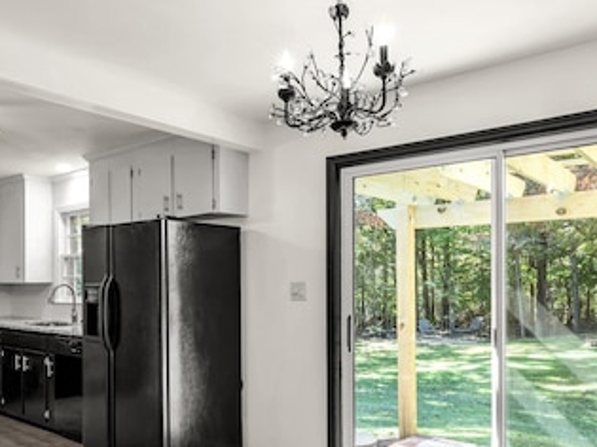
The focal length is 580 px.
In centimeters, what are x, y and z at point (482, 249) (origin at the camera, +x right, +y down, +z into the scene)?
(101, 15, 341)

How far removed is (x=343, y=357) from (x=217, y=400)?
944 millimetres

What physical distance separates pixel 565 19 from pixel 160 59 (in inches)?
73.4

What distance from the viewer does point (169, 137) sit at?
4271 millimetres

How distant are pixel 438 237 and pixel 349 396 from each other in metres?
1.16

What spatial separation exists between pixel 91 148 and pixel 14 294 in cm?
271

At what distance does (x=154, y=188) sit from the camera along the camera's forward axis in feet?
14.1

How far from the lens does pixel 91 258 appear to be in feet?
12.9

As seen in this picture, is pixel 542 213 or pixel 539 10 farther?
pixel 542 213

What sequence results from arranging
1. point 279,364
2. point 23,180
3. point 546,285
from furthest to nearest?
point 23,180 → point 279,364 → point 546,285

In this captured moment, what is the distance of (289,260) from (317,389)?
0.89 metres

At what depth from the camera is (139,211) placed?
173 inches

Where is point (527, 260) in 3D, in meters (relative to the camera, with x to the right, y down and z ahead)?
(1.20, 0.21, 3.28)

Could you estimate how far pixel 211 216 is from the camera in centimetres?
424

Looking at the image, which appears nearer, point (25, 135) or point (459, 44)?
point (459, 44)

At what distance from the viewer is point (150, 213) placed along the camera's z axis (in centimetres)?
432

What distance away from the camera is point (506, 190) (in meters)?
3.35

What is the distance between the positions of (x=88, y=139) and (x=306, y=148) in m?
1.72

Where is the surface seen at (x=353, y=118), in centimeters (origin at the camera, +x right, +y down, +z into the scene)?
(18, -36, 210)

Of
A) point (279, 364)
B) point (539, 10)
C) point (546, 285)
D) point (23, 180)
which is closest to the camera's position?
point (539, 10)

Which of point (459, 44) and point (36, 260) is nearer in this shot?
point (459, 44)

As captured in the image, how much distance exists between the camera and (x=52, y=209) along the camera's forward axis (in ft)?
19.5

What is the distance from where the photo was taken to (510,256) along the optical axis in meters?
3.32
